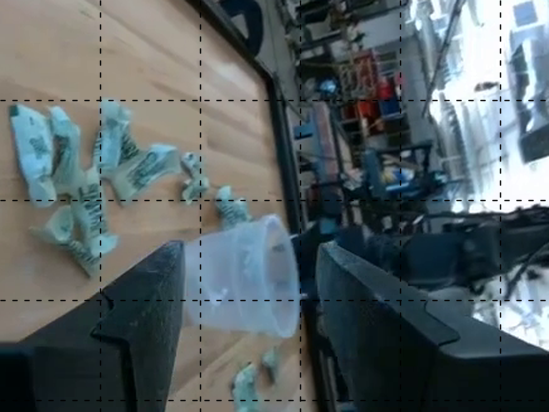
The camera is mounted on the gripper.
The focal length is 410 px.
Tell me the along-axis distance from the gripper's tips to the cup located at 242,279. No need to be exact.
Approx. 0.18 metres.
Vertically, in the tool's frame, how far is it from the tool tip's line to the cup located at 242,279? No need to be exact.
0.12 metres down.
